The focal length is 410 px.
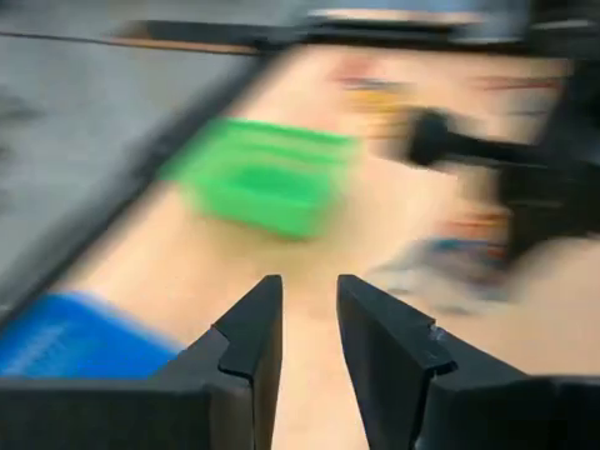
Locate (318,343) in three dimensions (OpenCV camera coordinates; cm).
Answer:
(1.3, 9.2, 31.5)

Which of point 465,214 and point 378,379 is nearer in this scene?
point 378,379

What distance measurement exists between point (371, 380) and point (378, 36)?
0.707 m

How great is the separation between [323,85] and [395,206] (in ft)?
0.918

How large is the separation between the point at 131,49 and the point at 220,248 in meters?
3.251

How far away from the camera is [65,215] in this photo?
172.1cm

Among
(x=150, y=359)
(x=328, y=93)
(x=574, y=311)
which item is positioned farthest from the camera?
(x=328, y=93)

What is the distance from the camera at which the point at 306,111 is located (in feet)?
1.848

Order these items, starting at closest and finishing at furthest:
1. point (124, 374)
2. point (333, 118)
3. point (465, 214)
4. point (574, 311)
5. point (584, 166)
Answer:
1. point (584, 166)
2. point (124, 374)
3. point (574, 311)
4. point (465, 214)
5. point (333, 118)

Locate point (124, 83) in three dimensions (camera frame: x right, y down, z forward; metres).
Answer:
(-1.183, -0.954, 2.642)

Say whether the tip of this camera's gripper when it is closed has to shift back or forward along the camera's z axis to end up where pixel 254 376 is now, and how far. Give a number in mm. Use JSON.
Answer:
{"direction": "back", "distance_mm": 50}

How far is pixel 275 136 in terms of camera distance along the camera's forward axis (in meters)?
0.438

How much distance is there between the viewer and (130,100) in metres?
2.456

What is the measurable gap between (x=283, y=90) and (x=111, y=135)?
1890mm

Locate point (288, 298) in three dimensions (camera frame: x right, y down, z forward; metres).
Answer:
(-0.011, 0.062, 0.346)

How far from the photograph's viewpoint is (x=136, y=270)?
0.378 m

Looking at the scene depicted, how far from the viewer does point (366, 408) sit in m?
0.084

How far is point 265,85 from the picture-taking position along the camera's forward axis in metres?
0.629

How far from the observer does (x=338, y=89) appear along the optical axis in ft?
1.977

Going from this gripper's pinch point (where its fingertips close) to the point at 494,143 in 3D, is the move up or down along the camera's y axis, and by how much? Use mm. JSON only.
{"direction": "up", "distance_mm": 68}

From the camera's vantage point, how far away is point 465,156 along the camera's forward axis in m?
0.245

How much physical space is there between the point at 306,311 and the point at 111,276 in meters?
0.190

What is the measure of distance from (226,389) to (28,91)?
3383 millimetres

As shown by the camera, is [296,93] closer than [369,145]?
No

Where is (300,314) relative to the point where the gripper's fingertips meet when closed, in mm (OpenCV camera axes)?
(-2, 53, 224)

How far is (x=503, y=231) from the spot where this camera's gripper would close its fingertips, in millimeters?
193

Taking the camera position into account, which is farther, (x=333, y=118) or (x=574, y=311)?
(x=333, y=118)
